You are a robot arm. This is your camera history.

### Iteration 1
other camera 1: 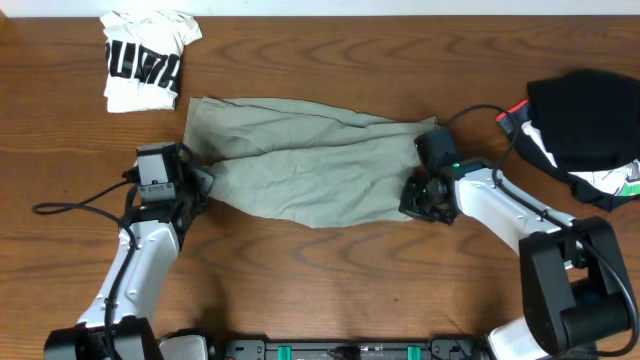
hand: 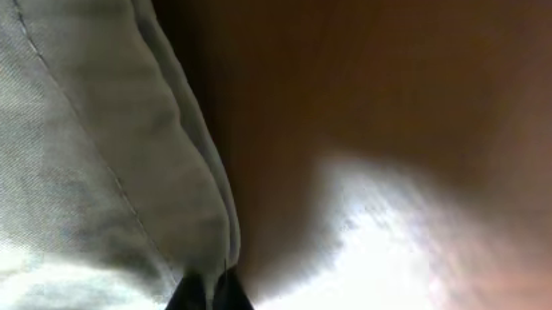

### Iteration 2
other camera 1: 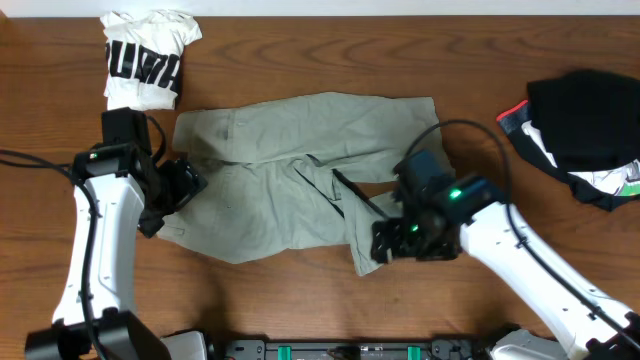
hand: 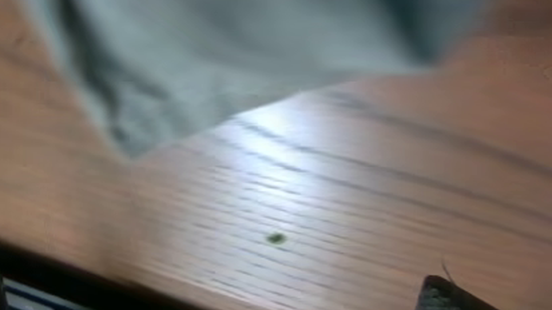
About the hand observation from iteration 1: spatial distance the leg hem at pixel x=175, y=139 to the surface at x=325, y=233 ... 4 cm
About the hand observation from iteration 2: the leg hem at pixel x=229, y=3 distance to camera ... 16 cm
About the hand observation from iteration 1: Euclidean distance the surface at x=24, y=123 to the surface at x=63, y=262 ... 4 cm
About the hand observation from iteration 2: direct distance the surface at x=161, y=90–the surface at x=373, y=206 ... 10 cm
